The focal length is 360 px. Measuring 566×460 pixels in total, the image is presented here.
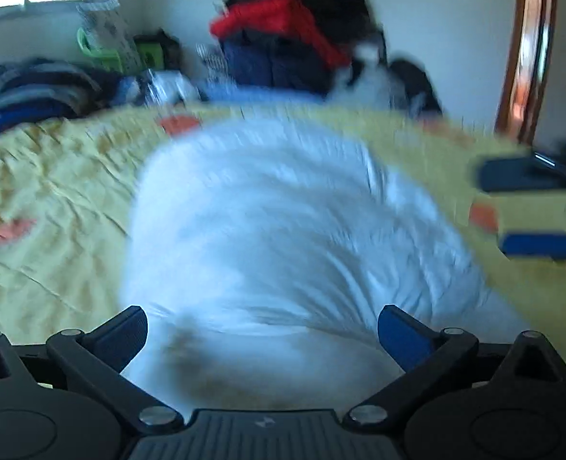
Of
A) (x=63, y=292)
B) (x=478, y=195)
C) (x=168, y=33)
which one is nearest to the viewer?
(x=63, y=292)

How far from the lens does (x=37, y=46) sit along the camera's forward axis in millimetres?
1600

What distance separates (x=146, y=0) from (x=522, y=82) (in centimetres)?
362.7

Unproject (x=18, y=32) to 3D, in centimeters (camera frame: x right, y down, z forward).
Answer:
(-152.4, -114.8, 144.3)

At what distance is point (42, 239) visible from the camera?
1.024ft

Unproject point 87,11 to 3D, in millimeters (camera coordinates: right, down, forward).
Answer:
(-1125, -1274, 1597)

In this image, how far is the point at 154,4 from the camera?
7.567ft

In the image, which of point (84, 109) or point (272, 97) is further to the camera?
point (272, 97)

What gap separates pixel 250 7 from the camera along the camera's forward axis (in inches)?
59.57

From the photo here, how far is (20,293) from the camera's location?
0.25 meters

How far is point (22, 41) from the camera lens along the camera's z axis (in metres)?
1.49

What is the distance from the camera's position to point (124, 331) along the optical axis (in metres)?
0.11

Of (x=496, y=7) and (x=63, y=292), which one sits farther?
(x=496, y=7)

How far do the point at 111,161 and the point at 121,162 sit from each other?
0.01 meters

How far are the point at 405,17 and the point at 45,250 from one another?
2201 mm

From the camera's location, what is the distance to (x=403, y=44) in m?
1.89

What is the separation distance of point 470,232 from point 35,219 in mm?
511

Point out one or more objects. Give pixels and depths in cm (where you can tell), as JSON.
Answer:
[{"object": "white garment", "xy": [292, 230]}, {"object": "yellow bedsheet", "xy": [28, 240], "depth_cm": 30.7}]
